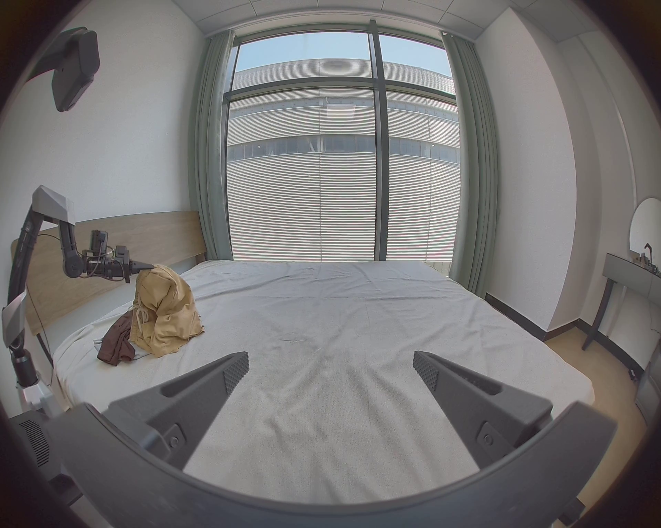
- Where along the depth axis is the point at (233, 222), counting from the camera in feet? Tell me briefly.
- Somewhere near 5.0 ft.
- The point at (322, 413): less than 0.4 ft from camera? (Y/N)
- N
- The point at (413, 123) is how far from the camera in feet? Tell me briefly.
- Estimated at 4.1 ft.
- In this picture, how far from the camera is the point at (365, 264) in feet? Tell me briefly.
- It's about 4.4 ft away.
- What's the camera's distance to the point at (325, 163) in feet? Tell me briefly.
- Roughly 4.7 ft.
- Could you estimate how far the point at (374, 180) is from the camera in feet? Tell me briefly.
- That's 4.8 ft.
